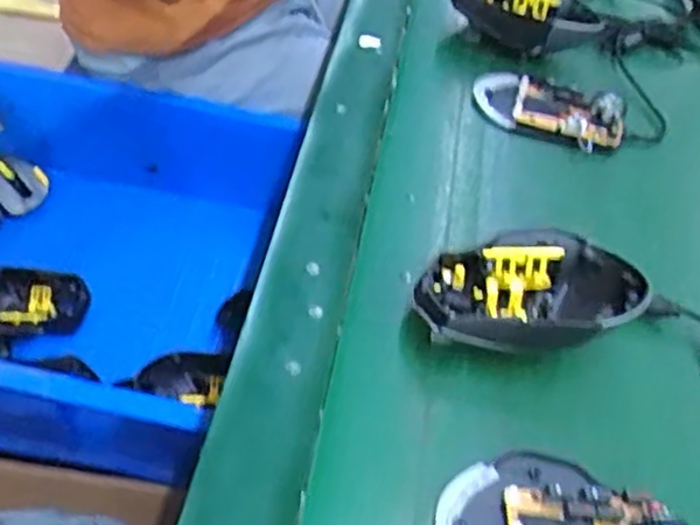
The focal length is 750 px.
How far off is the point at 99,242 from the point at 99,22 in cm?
27.3

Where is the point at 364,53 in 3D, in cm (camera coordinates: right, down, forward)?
(1.1, -16.3, 58.3)

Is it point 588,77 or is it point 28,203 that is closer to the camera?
point 588,77

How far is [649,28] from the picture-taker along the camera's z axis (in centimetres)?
64.1

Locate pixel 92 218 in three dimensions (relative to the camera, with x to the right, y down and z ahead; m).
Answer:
(-0.324, -0.055, 0.943)

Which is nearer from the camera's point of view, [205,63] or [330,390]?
[330,390]

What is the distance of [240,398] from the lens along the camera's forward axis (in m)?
0.371

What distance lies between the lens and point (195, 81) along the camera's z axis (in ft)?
2.806

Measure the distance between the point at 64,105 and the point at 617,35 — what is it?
60.4cm

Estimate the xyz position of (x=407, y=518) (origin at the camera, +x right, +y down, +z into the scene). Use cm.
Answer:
(2.6, 11.5, 33.6)

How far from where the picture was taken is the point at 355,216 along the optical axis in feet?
1.534

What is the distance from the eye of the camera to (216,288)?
3.192 feet

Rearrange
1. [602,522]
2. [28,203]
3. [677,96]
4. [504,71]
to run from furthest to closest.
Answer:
[28,203]
[677,96]
[504,71]
[602,522]

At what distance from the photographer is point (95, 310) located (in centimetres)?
98.7

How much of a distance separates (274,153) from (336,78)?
0.973ft

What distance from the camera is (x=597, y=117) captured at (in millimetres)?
533

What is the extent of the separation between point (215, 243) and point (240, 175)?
4.31 inches

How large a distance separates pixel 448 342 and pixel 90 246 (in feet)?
2.214

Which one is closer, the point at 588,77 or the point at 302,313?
the point at 302,313

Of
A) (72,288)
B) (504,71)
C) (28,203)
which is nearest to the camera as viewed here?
(504,71)

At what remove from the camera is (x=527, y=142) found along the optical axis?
21.02 inches

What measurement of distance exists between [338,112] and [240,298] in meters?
0.319

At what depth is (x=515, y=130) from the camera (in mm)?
539
